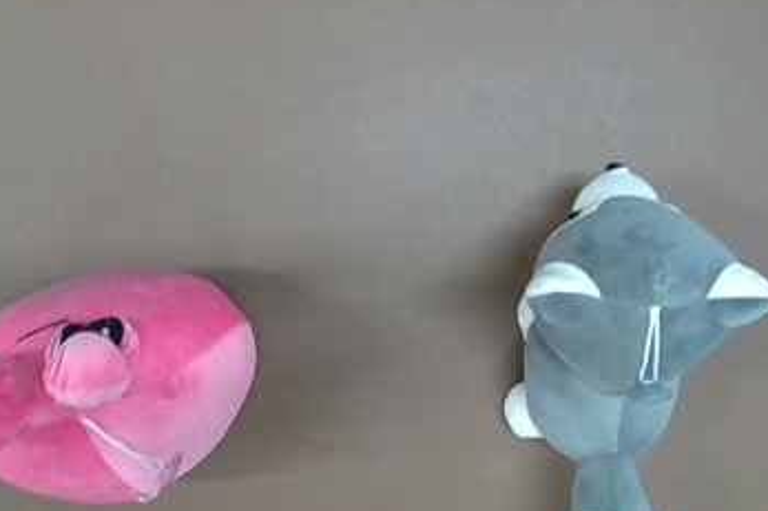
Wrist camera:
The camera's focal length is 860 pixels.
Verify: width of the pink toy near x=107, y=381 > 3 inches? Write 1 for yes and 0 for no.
1
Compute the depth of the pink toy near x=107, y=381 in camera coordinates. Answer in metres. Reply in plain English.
Relative to the camera, the pink toy near x=107, y=381 sits at a depth of 0.437 metres.
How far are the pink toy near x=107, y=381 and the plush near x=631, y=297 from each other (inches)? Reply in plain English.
The actual distance between the pink toy near x=107, y=381 and the plush near x=631, y=297 is close to 11.1 inches.
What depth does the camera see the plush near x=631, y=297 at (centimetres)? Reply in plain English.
The range from the camera to the plush near x=631, y=297 is 47.0 centimetres.
